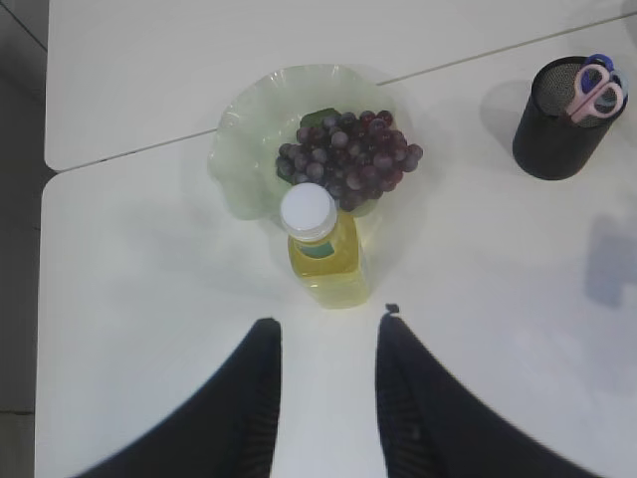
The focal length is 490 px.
Say the depth of the point at <407, 162>. (in cm) Roughly is fine. Spell it out.
Forty-nine centimetres.
Say the depth of the point at <8, 272>. (in cm) Roughly is fine. Spell it out.
One hundred six centimetres.
Say the depth of the point at <238, 176>. (in cm) Roughly is fine. Spell it out.
Fifty-seven centimetres.
Say the depth of the point at <191, 240>. (in cm) Roughly is fine. Spell it out.
Fifty-nine centimetres.
